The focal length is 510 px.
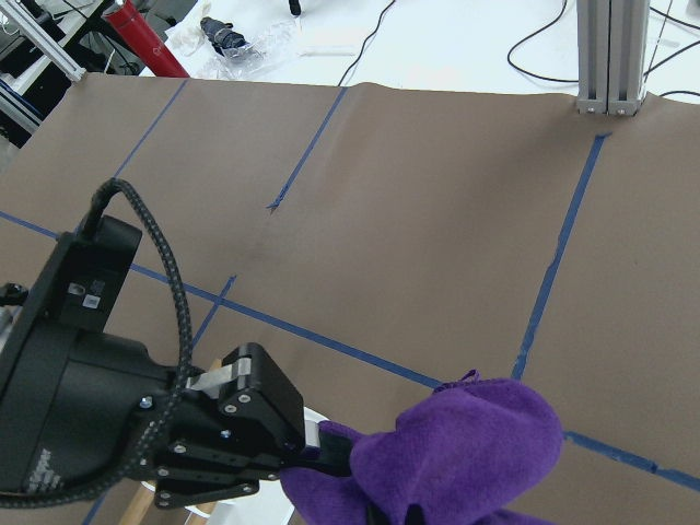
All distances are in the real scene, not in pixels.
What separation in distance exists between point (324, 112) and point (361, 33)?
0.344 m

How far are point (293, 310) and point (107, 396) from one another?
423mm

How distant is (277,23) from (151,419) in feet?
3.778

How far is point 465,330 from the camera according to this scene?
21.34 inches

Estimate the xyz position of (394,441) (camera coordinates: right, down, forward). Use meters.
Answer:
(0.020, 0.084, 0.235)

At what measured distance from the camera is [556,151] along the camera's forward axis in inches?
24.03

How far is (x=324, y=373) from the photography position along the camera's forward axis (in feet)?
1.911

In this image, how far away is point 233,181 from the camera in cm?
82.1

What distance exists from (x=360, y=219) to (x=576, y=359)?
319mm

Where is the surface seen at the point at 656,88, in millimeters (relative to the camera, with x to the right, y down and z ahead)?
(421, -239, 695)

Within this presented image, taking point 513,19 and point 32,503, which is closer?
point 32,503

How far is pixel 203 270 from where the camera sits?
0.745m

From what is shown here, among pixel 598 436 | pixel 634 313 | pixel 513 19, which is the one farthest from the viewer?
pixel 513 19

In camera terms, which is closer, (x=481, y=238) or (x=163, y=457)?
(x=163, y=457)

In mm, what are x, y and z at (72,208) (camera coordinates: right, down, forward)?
(-534, -101, 968)

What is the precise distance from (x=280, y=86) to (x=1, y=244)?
645mm

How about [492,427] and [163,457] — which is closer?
[492,427]

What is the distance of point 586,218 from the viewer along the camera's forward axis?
0.551m

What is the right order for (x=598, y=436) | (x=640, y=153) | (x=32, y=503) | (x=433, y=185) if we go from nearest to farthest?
(x=32, y=503) → (x=598, y=436) → (x=640, y=153) → (x=433, y=185)

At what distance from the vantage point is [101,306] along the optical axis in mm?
279

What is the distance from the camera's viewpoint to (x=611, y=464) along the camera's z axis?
431mm

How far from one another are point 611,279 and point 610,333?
5.8cm

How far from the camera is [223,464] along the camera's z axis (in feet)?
0.848
